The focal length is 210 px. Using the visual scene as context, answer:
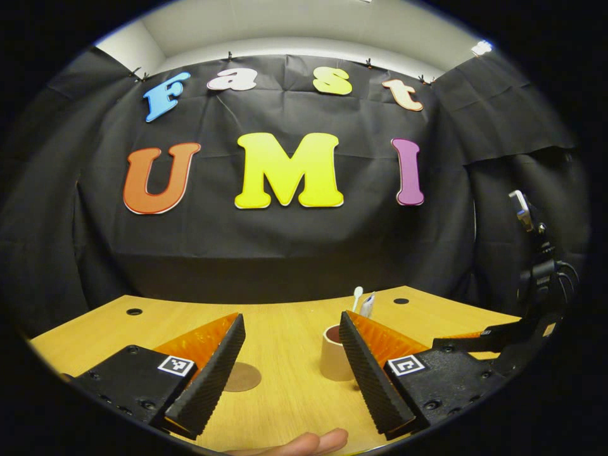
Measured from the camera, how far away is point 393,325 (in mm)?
388

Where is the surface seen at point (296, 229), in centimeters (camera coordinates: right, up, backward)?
(-2.3, -0.5, -60.0)

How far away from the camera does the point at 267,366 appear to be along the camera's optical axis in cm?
25.5

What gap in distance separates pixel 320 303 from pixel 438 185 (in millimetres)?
662

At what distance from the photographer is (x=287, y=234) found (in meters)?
0.592

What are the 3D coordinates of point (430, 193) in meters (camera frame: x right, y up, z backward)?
(0.488, 0.153, -0.663)

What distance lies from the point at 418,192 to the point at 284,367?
73.8 centimetres

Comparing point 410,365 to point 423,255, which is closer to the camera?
point 410,365

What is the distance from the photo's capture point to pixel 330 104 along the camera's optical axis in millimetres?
684

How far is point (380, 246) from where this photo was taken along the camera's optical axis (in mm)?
659

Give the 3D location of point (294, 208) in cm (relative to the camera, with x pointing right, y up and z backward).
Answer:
(-2.7, 6.6, -60.8)

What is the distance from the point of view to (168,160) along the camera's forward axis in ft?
1.708

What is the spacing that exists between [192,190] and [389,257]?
69.7 cm

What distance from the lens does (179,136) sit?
53.7 centimetres

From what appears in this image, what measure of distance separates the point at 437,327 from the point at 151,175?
937 millimetres

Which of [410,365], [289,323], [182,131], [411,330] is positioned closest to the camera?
[410,365]

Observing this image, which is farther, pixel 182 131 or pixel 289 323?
pixel 182 131

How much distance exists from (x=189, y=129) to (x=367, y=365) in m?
0.796

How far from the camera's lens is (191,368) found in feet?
0.189

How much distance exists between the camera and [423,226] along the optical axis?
2.162 feet

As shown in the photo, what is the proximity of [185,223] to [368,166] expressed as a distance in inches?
25.18

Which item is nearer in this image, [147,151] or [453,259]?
[147,151]

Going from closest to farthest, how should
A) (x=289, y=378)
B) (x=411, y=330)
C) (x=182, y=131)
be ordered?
(x=289, y=378) < (x=411, y=330) < (x=182, y=131)
